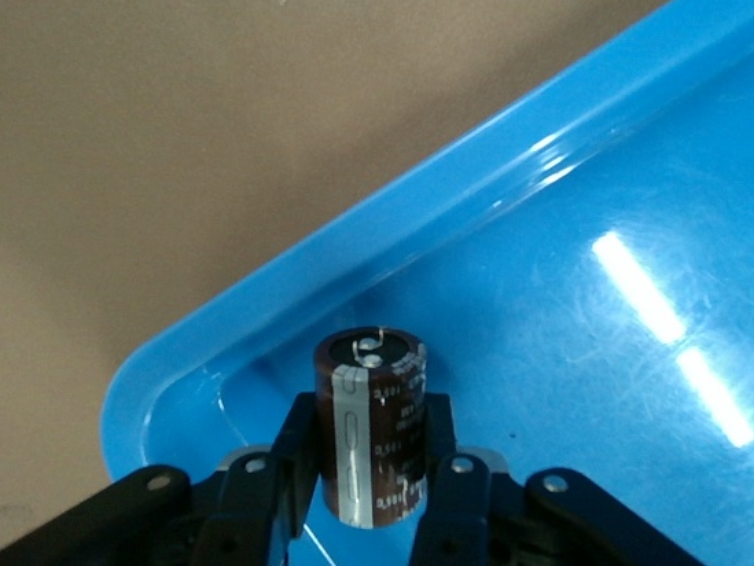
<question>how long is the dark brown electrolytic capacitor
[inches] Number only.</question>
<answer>2.1</answer>
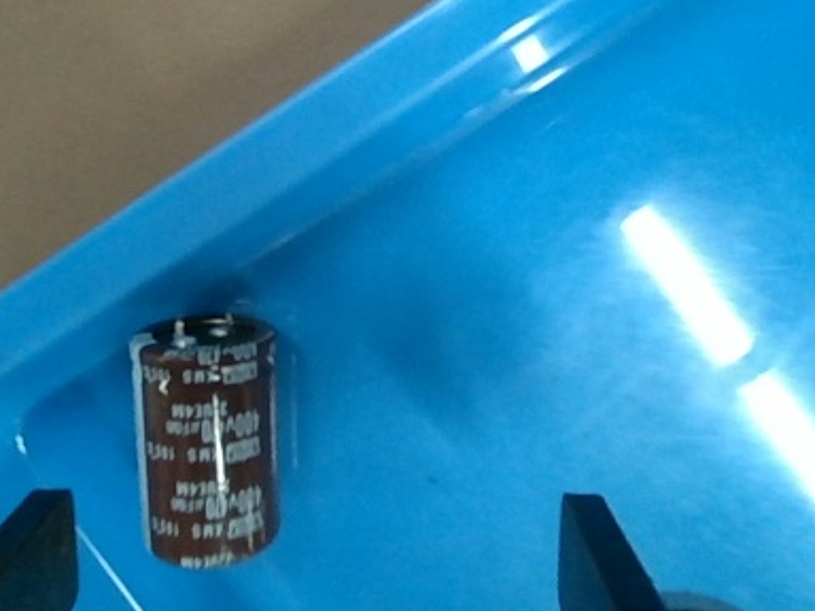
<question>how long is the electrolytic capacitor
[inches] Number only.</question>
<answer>2.0</answer>
